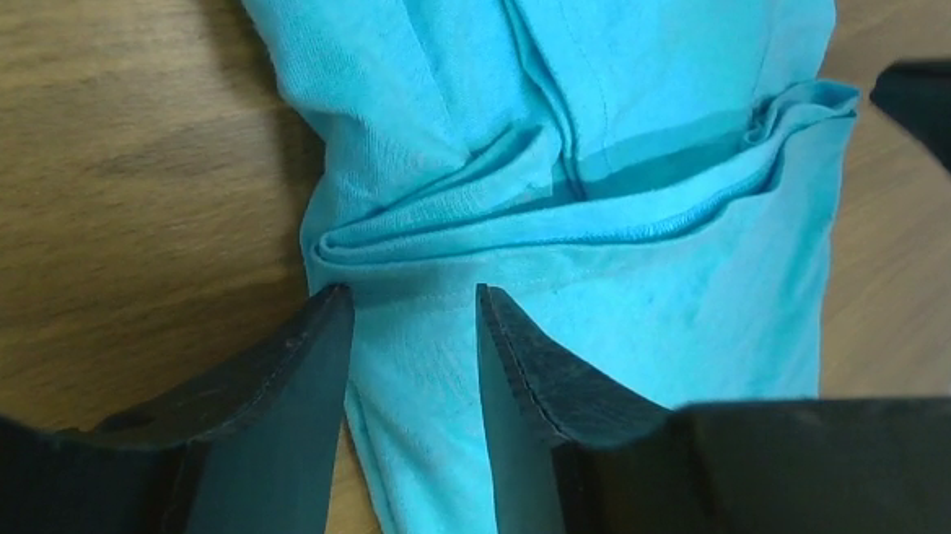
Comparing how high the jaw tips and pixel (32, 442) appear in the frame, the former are higher.
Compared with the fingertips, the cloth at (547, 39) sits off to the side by 34 mm right.
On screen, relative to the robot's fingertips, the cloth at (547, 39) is higher.
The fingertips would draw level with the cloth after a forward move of 55 mm.
